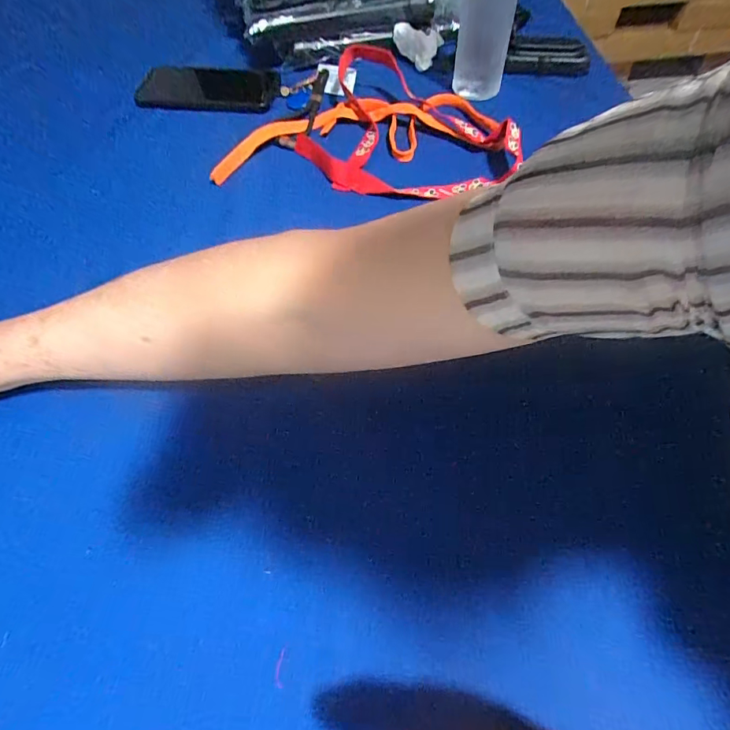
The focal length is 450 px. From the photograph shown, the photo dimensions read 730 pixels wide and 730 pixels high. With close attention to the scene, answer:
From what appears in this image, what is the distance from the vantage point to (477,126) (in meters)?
0.49

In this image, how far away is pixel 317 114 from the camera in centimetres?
52.3

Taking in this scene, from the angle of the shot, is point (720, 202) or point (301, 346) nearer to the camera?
point (720, 202)

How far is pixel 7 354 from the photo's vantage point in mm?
290

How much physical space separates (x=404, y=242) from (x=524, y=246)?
5.9cm

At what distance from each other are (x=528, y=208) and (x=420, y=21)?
1.793 feet

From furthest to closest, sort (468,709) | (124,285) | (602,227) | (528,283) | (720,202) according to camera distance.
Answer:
(124,285) → (468,709) → (528,283) → (602,227) → (720,202)

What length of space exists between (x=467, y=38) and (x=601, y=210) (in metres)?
0.60

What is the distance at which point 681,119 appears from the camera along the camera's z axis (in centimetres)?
16.1

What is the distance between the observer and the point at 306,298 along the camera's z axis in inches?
9.70

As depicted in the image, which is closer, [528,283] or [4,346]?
[528,283]

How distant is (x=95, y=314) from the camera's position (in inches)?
10.74

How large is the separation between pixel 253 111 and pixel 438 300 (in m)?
0.45

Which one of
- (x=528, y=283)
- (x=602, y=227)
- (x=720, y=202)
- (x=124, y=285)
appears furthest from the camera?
(x=124, y=285)

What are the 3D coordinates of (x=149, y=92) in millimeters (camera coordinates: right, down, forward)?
(-256, -324, 535)

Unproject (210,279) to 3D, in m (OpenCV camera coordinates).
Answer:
(-0.086, -0.048, 0.251)

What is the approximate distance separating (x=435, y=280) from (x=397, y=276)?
2.0 cm

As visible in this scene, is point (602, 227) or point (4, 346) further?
point (4, 346)

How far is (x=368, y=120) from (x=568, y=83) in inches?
11.18

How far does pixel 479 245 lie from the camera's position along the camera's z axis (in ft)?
0.67

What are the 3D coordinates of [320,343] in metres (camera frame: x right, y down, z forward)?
(-0.025, -0.013, 0.261)

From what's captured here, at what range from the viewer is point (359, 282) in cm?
23.5

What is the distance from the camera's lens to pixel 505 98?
1.834 feet
